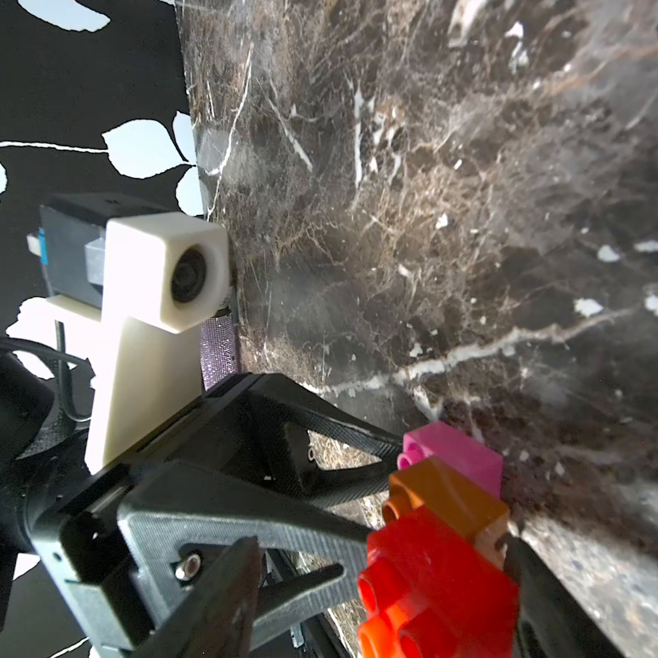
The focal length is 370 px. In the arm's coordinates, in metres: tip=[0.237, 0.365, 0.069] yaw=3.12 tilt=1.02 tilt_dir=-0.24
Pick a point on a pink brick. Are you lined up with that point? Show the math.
Pink brick: at (438, 440)
Going straight down, the gripper lands at: (396, 539)
Error right in the image ≈ -0.023 m, ignoring height (the point only appears right of the landing spot because of the viewpoint)
Error up in the image ≈ 0.007 m
Image right, in the arm's axes = (cos(yaw), sin(yaw)) = (cos(3.12), sin(3.12)) = (-1.000, 0.022)
Image up, in the arm's axes = (-sin(yaw), cos(yaw)) = (-0.022, -1.000)
Move = error right · image right + error up · image up = -0.023 · (-1.000, 0.022) + 0.007 · (-0.022, -1.000) = (0.023, -0.008) m
Goal = tip + move = (0.237, 0.365) + (0.023, -0.008) = (0.260, 0.357) m
Length of the move = √(0.023² + (-0.008)²) = 0.024 m
Lined up (within 0.02 m)? 0.024 ≥ 0.02, so no
